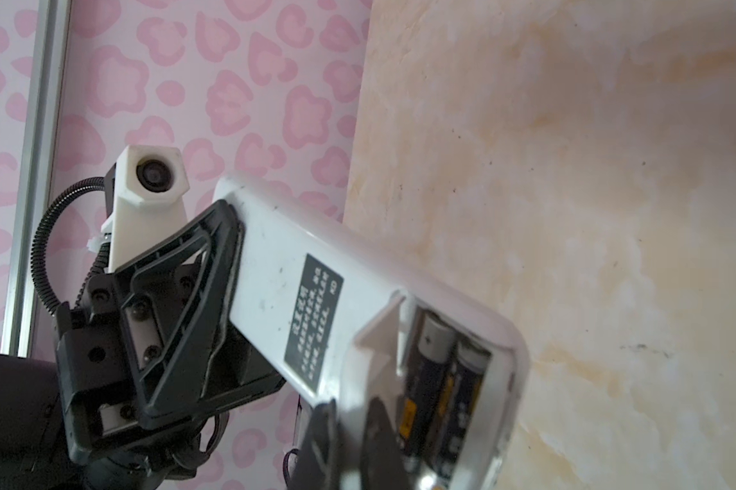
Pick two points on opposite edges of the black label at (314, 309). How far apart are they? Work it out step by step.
True size: about 3.6 cm
Opposite edges: (298, 375), (325, 265)
Size in pixels = sqrt((325 - 298)^2 + (375 - 265)^2) = 113 px
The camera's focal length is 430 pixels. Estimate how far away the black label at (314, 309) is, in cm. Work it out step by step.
Distance = focal length * true size / size in pixels = 430 * 3.6 / 113 = 13.7 cm
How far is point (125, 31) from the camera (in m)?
0.581
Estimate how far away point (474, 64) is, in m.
0.345
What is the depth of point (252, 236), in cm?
15.8
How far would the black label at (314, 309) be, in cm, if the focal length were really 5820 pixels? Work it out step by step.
Distance = focal length * true size / size in pixels = 5820 * 3.6 / 113 = 185.4 cm
